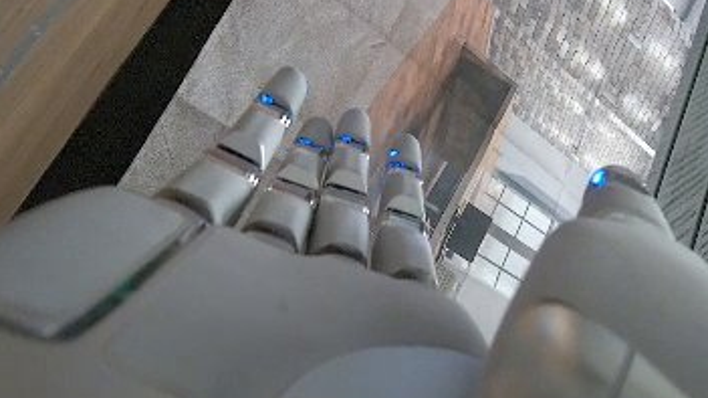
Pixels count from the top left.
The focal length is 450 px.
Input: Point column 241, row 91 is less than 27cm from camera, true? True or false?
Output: False
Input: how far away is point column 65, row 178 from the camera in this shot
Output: 58.4cm
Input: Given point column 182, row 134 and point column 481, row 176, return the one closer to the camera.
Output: Point column 182, row 134
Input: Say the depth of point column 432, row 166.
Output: 68.3cm
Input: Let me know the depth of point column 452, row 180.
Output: 69.4cm
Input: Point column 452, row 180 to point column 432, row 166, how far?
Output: 4.1cm
